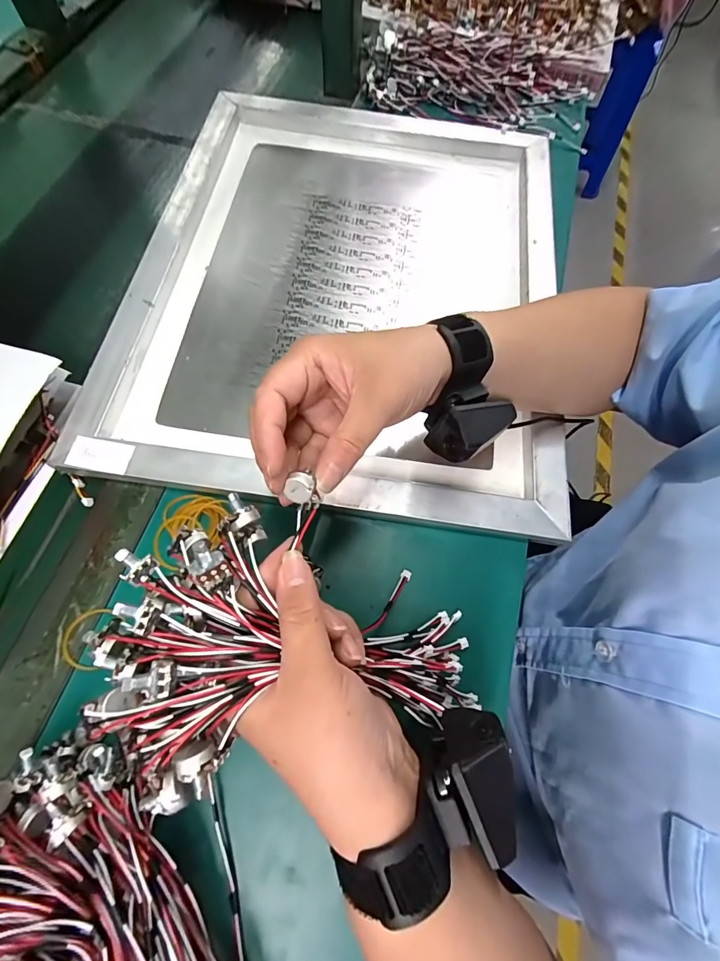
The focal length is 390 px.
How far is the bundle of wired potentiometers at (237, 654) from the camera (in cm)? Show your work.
Edges: (88, 729), (461, 613)
Physical size ≈ 22.9 cm
Apparent size = √((461 - 88)² + (729 - 613)²) = 391 px
Depth = focal length · physical size / apparent size = 390 · 22.9 / 391 = 22.8 cm
